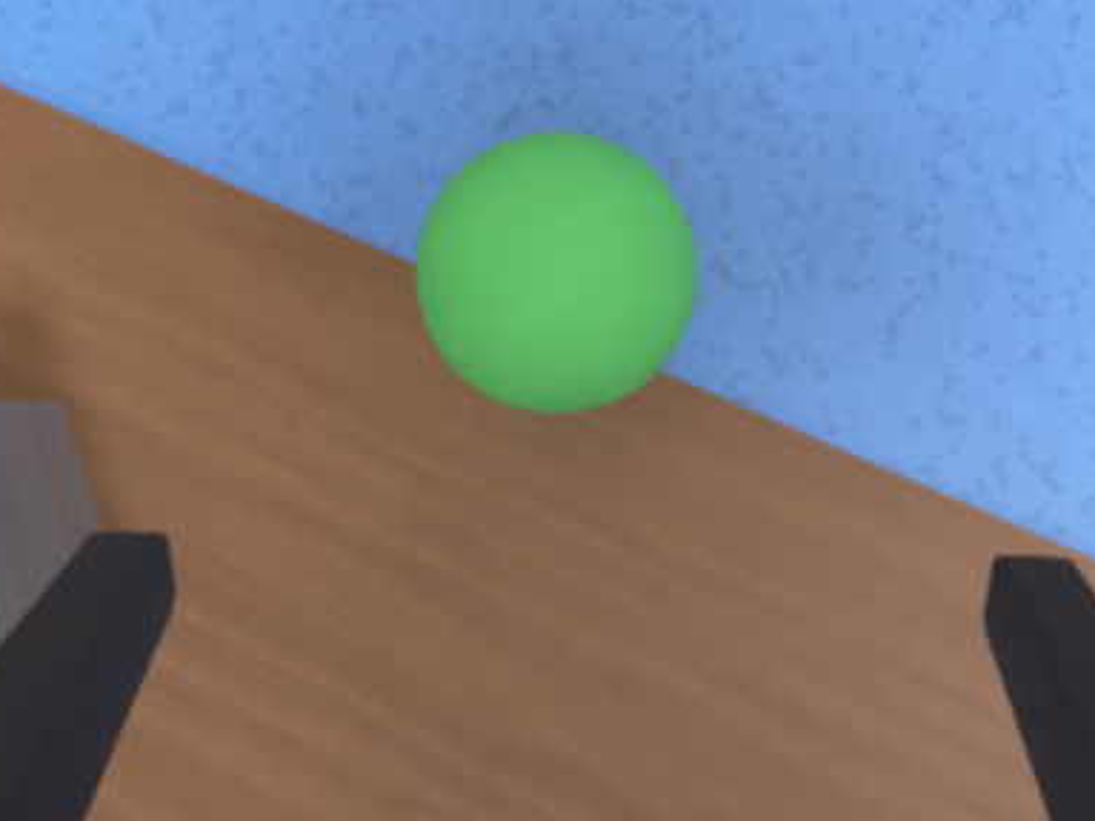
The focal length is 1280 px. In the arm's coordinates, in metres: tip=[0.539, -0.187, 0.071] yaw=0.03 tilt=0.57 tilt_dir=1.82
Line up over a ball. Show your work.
Ball: at (556, 273)
Going straight down, the gripper lands at: (675, 496)
Offset right in the image ≈ -0.012 m
Offset up in the image ≈ 0.030 m
Image right, in the arm's axes = (cos(yaw), sin(yaw)) = (cos(0.03), sin(0.03)) = (1.000, 0.030)
Image up, in the arm's axes = (-sin(yaw), cos(yaw)) = (-0.030, 1.000)
Move = offset right × image right + offset up × image up = -0.012 × (1.000, 0.030) + 0.030 × (-0.030, 1.000) = (-0.013, 0.030) m
Goal = tip + move = (0.539, -0.187) + (-0.013, 0.030) = (0.526, -0.157) m
Distance to move = √((-0.013)² + 0.030²) = 0.033 m
Already lined up (within 0.02 m)? 0.033 ≥ 0.02, so no
